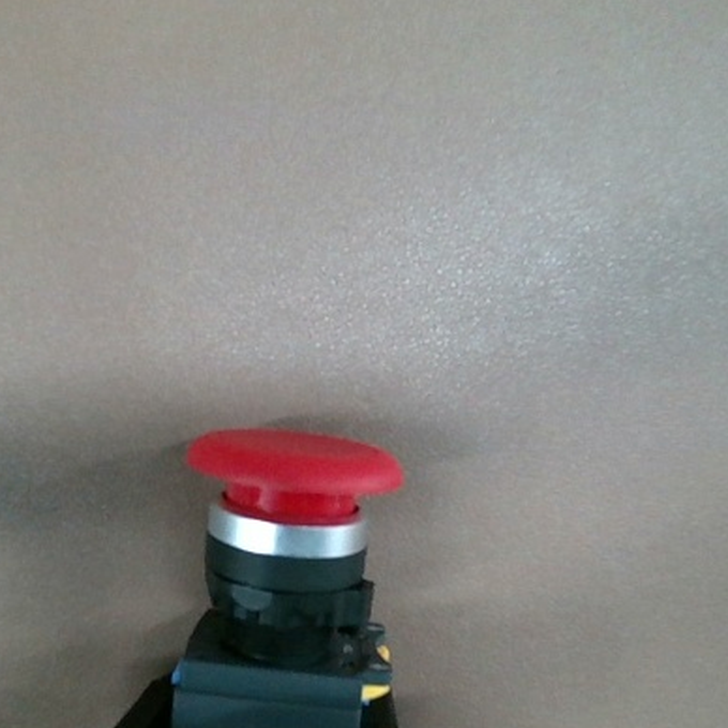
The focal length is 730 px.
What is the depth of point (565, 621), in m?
0.15
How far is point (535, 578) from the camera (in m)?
0.15
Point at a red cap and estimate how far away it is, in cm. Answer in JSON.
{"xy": [284, 475], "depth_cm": 12.4}
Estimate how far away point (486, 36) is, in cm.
14.2
